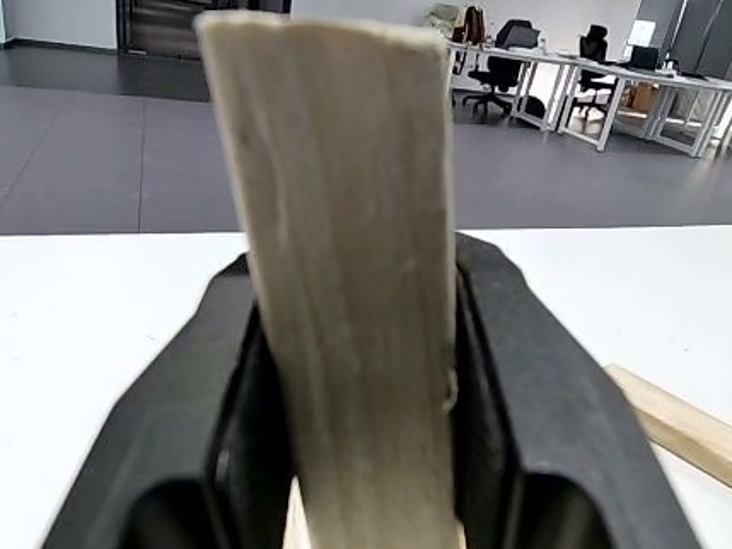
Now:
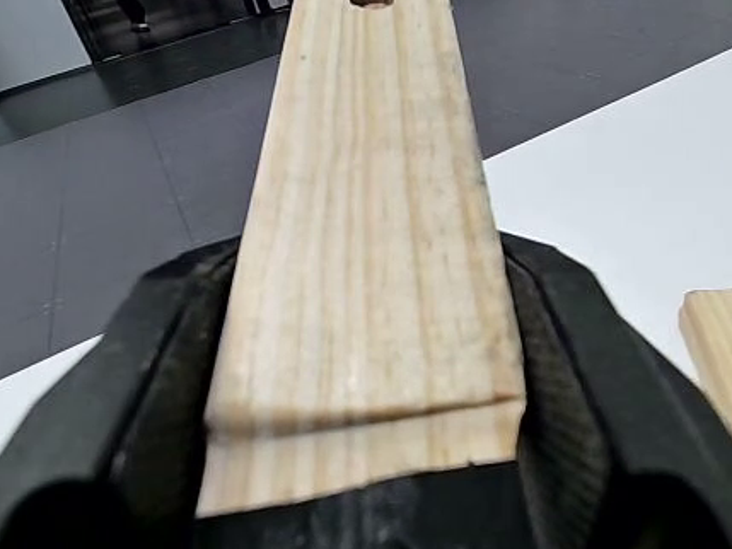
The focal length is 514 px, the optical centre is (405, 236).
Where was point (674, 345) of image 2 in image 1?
hidden
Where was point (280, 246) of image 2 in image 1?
moved
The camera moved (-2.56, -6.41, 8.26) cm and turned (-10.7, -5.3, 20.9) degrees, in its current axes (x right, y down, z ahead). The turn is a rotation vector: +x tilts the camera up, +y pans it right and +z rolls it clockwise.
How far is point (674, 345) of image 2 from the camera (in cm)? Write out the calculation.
Match in image 1: hidden, so can't triangulate
Estimated depth ≈ 31.2 cm
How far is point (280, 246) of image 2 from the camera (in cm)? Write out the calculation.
Match in image 1: it moved, so can't triangulate
Estimated depth ≈ 8.0 cm
